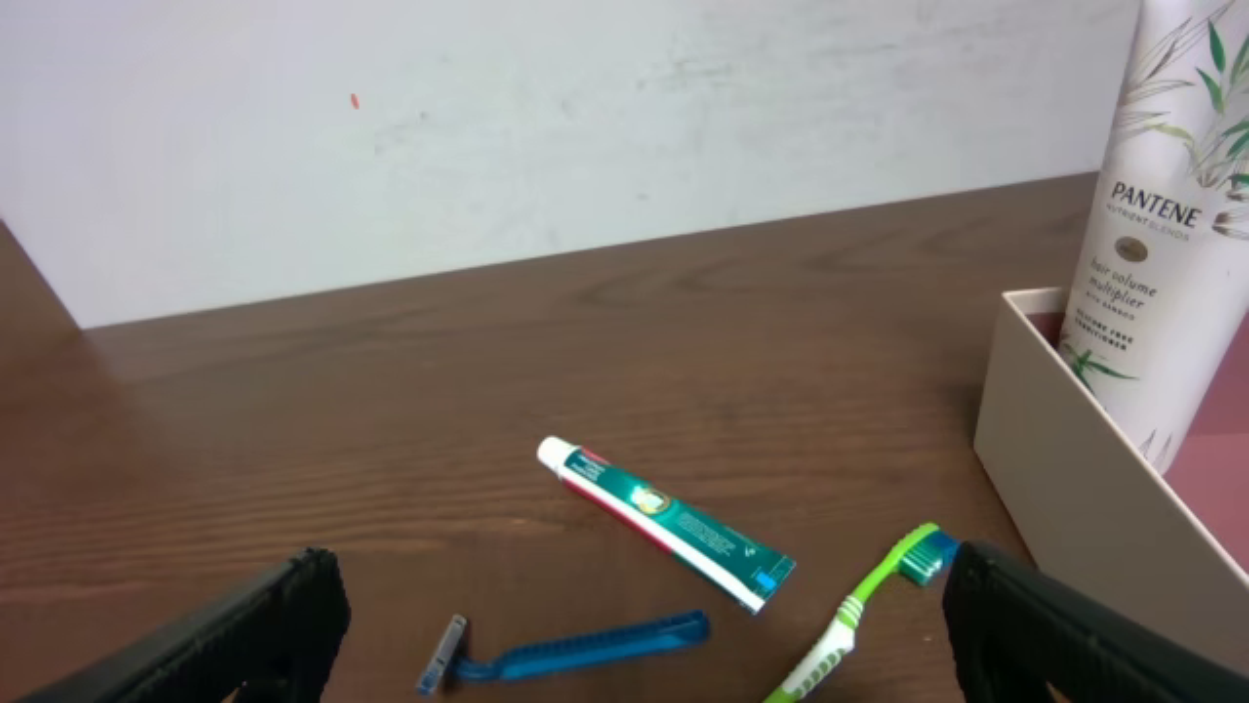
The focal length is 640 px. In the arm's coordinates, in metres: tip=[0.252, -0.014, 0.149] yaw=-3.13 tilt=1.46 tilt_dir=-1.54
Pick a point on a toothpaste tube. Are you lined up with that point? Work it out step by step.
Toothpaste tube: pixel (744, 567)
Going straight down, the gripper lands: below the image
Gap right in the image ≈ 0.031 m
Gap up in the image ≈ 0.121 m
Image right, in the arm's axes = (cos(yaw), sin(yaw)) = (cos(-3.13), sin(-3.13)) = (-1.000, -0.012)
Image up, in the arm's axes = (-sin(yaw), cos(yaw)) = (0.012, -1.000)
Move = gap right × image right + gap up × image up = 0.031 × (-1.000, -0.012) + 0.121 × (0.012, -1.000) = (-0.030, -0.121) m
Goal = tip + move = (0.252, -0.014) + (-0.030, -0.121) = (0.222, -0.135) m
Length of the move = √((-0.030)² + (-0.121)²) = 0.125 m
Lined up (within 0.02 m)? 0.125 ≥ 0.02, so no
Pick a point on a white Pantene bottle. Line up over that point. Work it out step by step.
White Pantene bottle: pixel (1160, 289)
Going straight down, the gripper lands: below the image
Gap right in the image ≈ 0.177 m
Gap up in the image ≈ 0.129 m
Image right, in the arm's axes = (cos(yaw), sin(yaw)) = (cos(-3.13), sin(-3.13)) = (-1.000, -0.012)
Image up, in the arm's axes = (-sin(yaw), cos(yaw)) = (0.012, -1.000)
Move = gap right × image right + gap up × image up = 0.177 × (-1.000, -0.012) + 0.129 × (0.012, -1.000) = (-0.175, -0.131) m
Goal = tip + move = (0.252, -0.014) + (-0.175, -0.131) = (0.077, -0.145) m
Length of the move = √((-0.175)² + (-0.131)²) = 0.219 m
Already lined up (within 0.02 m)? 0.219 ≥ 0.02, so no
